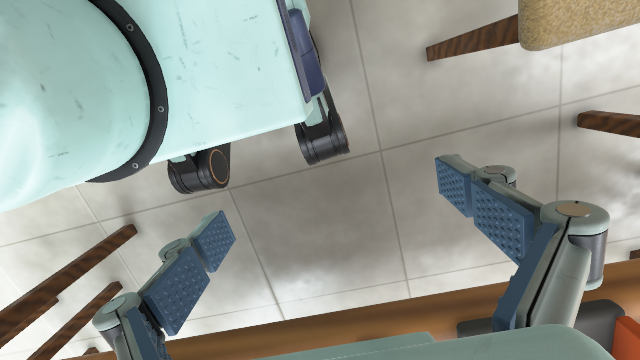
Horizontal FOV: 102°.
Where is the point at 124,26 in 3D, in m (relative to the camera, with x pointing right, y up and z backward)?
(-0.131, 0.103, -0.175)

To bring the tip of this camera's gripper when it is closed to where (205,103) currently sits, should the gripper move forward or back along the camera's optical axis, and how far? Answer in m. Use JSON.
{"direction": "forward", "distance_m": 0.022}

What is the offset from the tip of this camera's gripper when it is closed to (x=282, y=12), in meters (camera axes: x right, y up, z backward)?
(-0.032, 0.134, -0.017)

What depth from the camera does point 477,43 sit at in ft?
1.770

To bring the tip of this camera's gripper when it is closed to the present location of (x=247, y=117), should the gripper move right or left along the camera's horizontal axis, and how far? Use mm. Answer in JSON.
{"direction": "left", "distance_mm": 59}

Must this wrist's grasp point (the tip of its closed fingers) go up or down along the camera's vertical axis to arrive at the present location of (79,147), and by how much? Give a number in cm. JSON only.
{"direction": "up", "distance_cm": 3.2}

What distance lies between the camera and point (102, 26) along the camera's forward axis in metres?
0.158

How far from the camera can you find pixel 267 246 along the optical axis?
1.110 meters

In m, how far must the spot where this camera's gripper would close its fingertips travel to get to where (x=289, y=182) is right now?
0.842

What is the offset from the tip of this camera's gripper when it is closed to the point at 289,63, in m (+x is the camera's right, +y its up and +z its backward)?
(-0.026, 0.095, -0.011)

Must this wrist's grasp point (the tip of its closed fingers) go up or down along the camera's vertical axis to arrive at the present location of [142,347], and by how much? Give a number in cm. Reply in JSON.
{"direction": "down", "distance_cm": 3.8}

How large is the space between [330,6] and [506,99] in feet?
2.123

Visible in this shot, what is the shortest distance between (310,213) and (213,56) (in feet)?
2.933

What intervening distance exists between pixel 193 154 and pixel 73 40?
1.343ft

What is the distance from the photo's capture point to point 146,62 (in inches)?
7.17

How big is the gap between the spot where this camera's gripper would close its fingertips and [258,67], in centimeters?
10.5

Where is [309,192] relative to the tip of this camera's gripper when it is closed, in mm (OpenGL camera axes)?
(-46, -35, -844)

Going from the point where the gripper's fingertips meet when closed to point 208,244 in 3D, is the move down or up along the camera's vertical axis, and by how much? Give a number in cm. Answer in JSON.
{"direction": "down", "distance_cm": 2.3}

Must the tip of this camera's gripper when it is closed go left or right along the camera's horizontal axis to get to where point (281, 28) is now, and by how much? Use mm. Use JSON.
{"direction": "left", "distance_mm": 31}

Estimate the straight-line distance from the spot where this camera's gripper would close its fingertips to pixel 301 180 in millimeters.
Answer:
832
